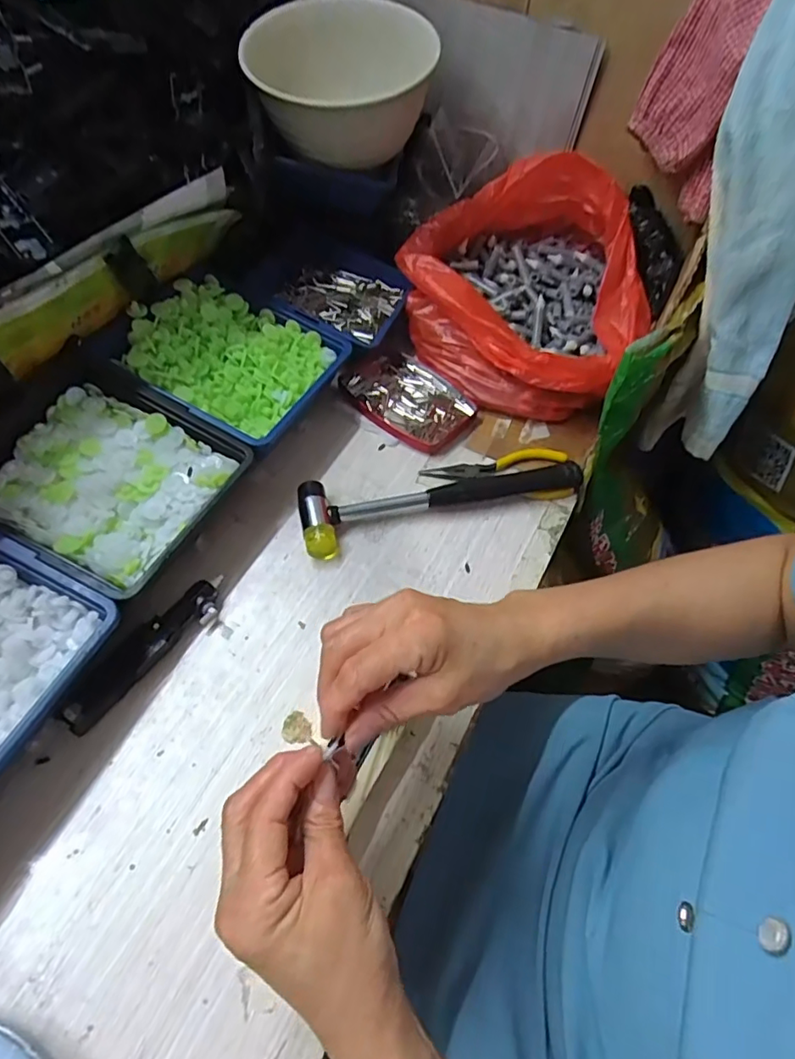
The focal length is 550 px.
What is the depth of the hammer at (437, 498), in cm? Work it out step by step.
Edges: (298, 509), (580, 487)
True size across the line of sight ≈ 23.4 cm
Size in the image = √((580 - 298)² + (509 - 487)²) = 283 px
Distance = focal length × true size / size in the image = 550 × 23.4 / 283 = 45.5 cm
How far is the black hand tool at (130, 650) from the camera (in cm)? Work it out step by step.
Edges: (64, 723), (217, 587)
True size across the line of sight ≈ 13.7 cm
Size in the image = √((217 - 64)² + (723 - 587)²) = 205 px
Distance = focal length × true size / size in the image = 550 × 13.7 / 205 = 36.8 cm
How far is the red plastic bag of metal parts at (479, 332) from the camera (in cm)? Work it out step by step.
Edges: (548, 153), (546, 422)
True size across the line of sight ≈ 25.5 cm
Size in the image = √((548 - 546)² + (422 - 153)²) = 269 px
Distance = focal length × true size / size in the image = 550 × 25.5 / 269 = 52.1 cm
